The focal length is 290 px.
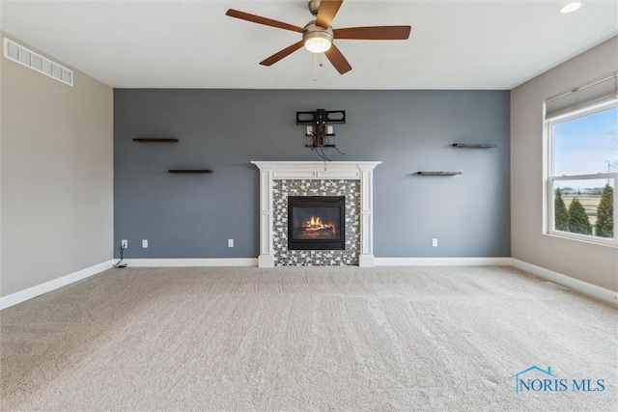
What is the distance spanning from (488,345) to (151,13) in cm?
376

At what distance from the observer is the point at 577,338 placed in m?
2.16

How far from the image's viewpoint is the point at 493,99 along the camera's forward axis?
4.30 metres

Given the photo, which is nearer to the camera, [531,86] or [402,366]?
[402,366]

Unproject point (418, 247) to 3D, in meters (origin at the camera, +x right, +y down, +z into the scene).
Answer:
(1.67, 0.63, 4.34)

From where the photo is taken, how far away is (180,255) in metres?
4.29

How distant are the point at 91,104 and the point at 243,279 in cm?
311

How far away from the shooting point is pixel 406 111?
4.31 m

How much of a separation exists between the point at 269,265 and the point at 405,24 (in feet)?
11.0

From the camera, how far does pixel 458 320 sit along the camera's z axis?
246 cm

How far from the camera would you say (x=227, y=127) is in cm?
429

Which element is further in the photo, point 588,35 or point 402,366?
point 588,35

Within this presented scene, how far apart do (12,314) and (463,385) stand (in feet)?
12.2

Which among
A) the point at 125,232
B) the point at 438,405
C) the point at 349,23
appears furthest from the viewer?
the point at 125,232

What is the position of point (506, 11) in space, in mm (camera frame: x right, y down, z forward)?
(1656, -1636, 2393)

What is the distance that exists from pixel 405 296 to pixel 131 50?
3.94 metres

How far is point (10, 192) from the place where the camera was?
2799 millimetres

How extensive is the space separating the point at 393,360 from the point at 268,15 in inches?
113

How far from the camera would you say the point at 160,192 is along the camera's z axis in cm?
429

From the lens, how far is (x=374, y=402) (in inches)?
59.3

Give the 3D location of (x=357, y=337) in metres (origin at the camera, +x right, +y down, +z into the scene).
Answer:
(0.37, 1.01, 2.19)

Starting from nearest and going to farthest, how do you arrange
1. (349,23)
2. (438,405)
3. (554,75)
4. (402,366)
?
(438,405), (402,366), (349,23), (554,75)

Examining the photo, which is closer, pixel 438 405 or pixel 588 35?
pixel 438 405
